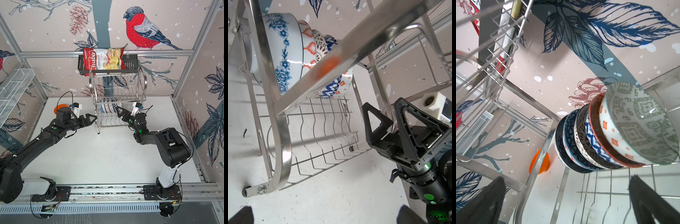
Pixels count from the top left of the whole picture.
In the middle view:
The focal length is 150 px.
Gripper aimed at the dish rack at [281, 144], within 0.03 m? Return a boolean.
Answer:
False
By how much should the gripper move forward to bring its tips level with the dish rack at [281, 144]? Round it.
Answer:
0.06 m or so.
